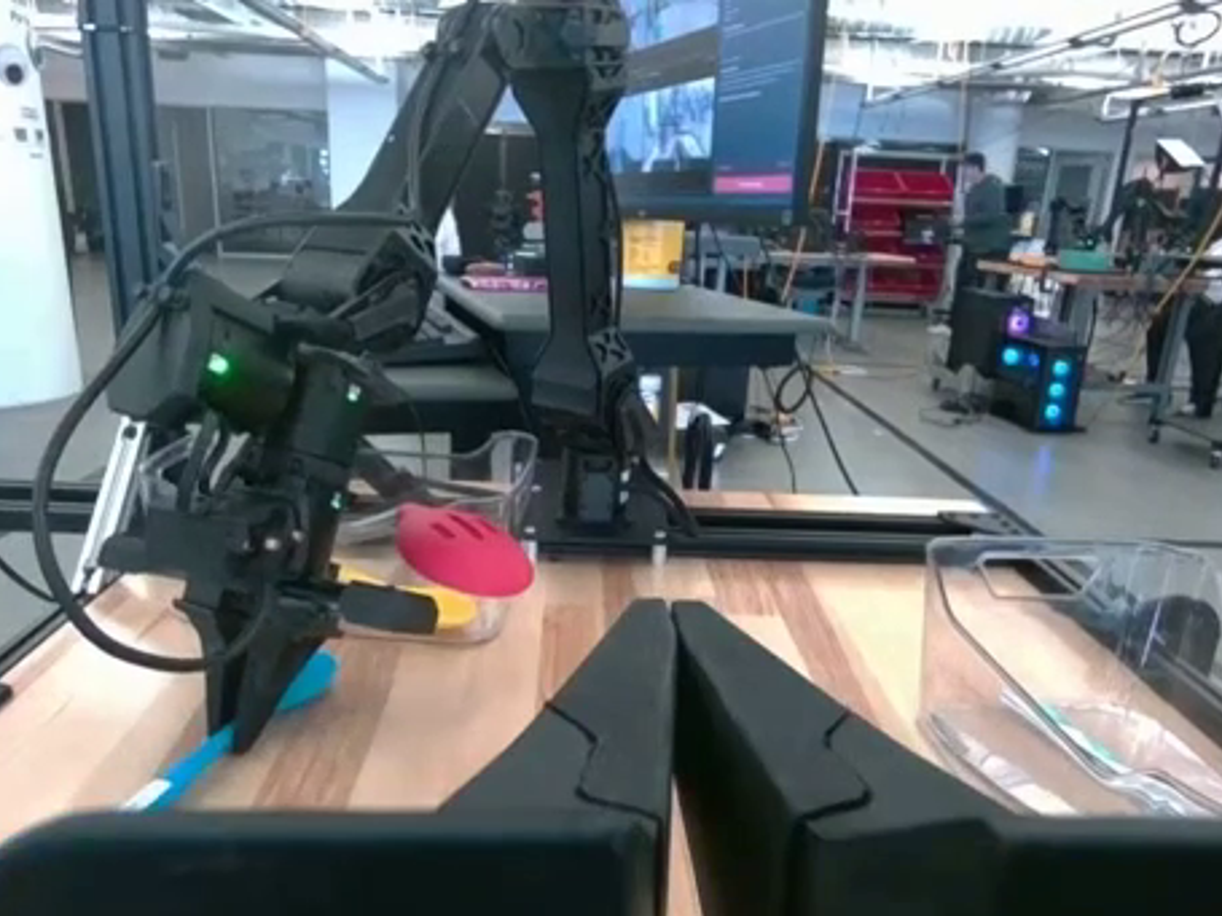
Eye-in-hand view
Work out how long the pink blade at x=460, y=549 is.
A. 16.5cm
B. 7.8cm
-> B
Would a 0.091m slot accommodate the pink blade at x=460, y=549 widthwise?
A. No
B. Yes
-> B
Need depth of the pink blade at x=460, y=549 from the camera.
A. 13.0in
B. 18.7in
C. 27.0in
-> B
